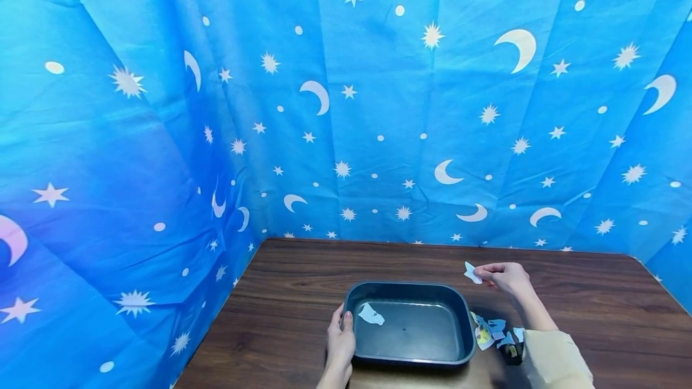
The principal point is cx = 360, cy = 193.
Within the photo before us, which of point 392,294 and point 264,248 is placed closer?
point 392,294

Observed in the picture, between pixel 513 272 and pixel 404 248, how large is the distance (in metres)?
0.316

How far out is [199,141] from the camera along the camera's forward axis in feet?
1.526

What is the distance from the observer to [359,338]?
21.10 inches

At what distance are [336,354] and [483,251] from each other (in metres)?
0.477

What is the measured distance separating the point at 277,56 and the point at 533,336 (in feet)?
2.177

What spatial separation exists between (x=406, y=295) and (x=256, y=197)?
0.462 meters

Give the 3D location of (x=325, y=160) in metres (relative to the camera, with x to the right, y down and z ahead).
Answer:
(-0.083, -0.086, 0.623)

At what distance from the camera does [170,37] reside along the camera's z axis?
37.3cm

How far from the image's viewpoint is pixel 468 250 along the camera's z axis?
2.380 ft

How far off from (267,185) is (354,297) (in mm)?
379

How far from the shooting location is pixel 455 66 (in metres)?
0.469

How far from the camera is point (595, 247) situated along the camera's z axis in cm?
66.5

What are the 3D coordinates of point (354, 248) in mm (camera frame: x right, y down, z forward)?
(-17, 176, 758)

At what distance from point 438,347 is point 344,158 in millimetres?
471

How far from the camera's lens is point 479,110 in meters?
0.508

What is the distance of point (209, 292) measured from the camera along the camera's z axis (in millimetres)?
533

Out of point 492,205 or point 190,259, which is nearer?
point 190,259

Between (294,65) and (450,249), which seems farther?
(450,249)

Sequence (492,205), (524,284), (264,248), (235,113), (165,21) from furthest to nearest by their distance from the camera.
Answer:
(264,248) → (492,205) → (235,113) → (524,284) → (165,21)

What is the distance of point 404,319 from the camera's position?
0.566 metres

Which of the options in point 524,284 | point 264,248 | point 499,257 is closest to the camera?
point 524,284

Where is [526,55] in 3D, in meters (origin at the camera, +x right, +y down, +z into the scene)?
(0.282, -0.260, 0.452)
